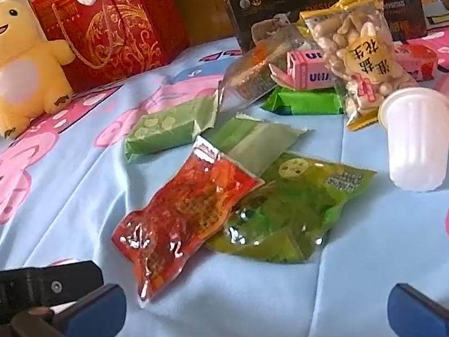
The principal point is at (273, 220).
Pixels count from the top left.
Input: What is the position of the white jelly cup expressed in the camera frame? Axes: x forward, y left, z up. Answer in centimeters.
Output: (18.9, -8.0, 2.5)
Input: Give three numbers, x, y, z, in centimeters: the position of the green wafer pack relative to the camera, with axes x forward, y left, z up.
Output: (30.8, 6.8, 5.2)
